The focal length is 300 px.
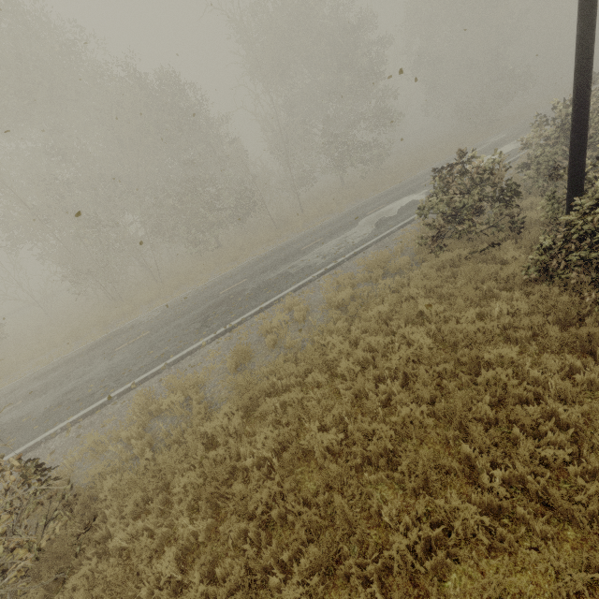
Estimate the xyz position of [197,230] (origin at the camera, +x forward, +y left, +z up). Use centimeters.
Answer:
(2362, 808, 543)

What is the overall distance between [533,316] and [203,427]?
7.50 m

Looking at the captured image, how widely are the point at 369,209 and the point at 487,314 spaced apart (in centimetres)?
1325

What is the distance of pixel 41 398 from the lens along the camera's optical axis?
1100cm

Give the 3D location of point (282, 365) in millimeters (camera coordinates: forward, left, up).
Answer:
(7668, 443, -1689)

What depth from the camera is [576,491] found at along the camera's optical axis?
11.8 feet

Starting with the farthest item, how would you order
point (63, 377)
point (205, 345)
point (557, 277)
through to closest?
point (63, 377) → point (205, 345) → point (557, 277)

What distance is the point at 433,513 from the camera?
13.7ft

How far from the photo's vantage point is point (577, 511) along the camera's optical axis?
346 cm

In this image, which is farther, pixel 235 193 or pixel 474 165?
pixel 235 193

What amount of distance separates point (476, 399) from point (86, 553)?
7.32m

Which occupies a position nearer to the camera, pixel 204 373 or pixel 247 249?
pixel 204 373

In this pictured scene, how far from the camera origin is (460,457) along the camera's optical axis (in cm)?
471

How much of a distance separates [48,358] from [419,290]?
1853cm

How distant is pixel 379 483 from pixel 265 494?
5.96 feet

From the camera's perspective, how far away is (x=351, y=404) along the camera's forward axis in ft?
20.7

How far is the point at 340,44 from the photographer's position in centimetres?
2538

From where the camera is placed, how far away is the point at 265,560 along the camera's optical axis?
413 centimetres

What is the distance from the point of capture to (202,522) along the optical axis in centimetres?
495

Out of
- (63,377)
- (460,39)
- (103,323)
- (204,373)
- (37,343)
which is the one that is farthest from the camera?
(460,39)

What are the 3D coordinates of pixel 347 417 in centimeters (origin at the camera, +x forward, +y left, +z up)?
(611, -98, -242)

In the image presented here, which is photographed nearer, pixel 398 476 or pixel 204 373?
pixel 398 476
